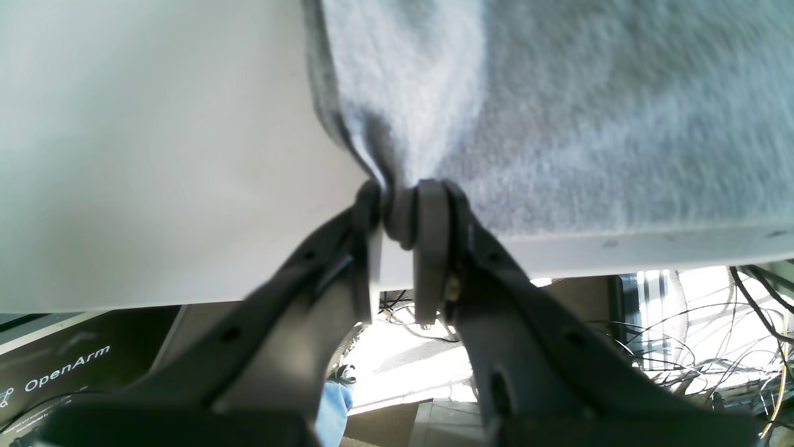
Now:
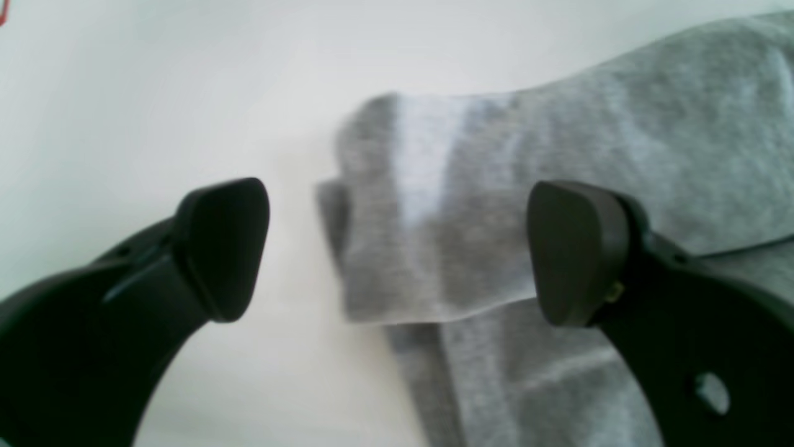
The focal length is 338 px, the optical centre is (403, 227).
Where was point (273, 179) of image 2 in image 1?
out of view
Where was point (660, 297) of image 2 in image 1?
on the gripper
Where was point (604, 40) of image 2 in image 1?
out of view
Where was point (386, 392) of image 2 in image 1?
[286, 88]
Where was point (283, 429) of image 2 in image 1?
[204, 123]
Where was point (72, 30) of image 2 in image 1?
out of view
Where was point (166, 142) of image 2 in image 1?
out of view
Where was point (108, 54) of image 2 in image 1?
out of view
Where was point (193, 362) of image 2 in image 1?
[134, 62]
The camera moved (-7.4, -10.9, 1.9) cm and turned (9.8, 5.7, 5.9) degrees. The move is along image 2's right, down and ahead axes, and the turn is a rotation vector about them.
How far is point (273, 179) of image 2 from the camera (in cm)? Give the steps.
Same point in image 1: out of view, so can't triangulate
Estimated depth ≈ 15.4 cm
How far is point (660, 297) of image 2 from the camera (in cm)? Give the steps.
Same point in image 1: it moves with the camera, so can't triangulate
Estimated depth ≈ 6.1 cm
